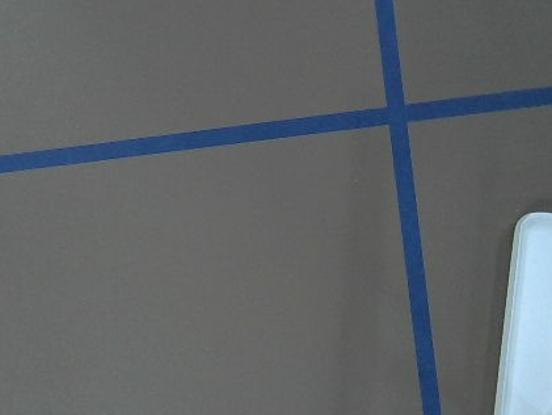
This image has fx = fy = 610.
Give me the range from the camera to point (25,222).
0.348 m

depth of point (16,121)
0.349 m

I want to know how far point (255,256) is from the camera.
0.349 m

